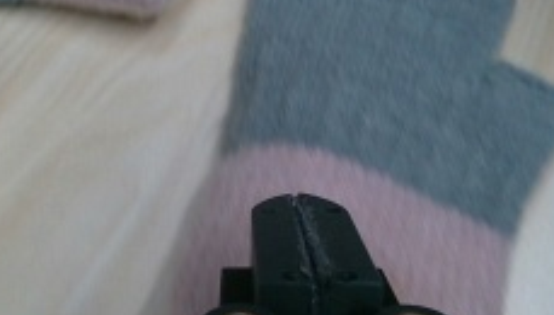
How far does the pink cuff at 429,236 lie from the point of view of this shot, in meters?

0.15 meters

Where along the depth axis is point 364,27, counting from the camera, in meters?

0.19 meters

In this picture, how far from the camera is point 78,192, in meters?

0.15 meters

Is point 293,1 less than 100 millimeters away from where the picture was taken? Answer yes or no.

no

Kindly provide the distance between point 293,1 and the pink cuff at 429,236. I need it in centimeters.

10 centimeters

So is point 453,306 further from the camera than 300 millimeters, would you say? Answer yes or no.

no

